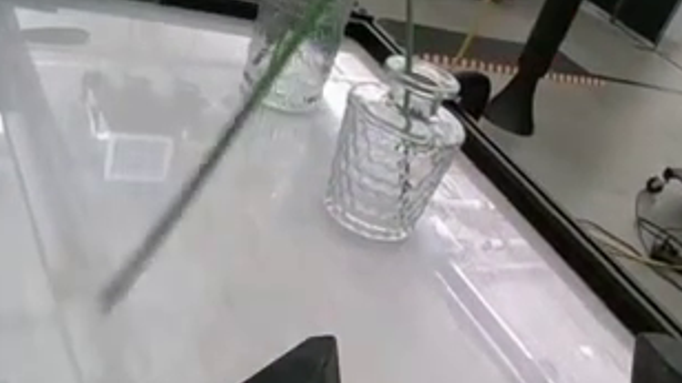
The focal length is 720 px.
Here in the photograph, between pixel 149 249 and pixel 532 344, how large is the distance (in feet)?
0.718

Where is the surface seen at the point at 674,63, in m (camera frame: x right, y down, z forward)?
(2.604, -1.007, 5.397)

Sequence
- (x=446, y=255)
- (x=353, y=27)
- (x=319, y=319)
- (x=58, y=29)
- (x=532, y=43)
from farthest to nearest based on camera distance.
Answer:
(x=532, y=43), (x=353, y=27), (x=58, y=29), (x=446, y=255), (x=319, y=319)

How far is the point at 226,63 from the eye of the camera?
1.990 feet

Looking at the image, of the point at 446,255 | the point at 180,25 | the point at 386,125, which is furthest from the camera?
the point at 180,25

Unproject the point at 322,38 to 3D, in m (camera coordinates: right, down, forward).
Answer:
(-0.012, -0.112, 0.546)

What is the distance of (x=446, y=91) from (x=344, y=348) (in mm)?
163

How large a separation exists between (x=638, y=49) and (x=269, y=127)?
5606 millimetres

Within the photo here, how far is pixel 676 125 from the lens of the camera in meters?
4.119

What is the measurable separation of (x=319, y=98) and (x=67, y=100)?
0.614 ft

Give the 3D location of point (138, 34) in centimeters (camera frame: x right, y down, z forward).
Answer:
(-15.8, -12.4, 60.1)

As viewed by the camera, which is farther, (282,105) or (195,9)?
(195,9)

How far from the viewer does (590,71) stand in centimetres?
453.1

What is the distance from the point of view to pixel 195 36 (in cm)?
63.4

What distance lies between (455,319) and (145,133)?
0.228 meters

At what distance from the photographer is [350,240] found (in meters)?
0.442

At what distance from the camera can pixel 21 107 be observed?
454mm

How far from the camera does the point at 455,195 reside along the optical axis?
1.752 ft

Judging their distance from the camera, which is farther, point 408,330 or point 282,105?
point 282,105

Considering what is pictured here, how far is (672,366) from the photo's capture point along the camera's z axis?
86mm

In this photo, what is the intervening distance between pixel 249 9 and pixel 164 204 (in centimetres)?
34.1

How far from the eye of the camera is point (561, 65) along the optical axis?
443.0 centimetres

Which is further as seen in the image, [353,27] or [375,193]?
[353,27]
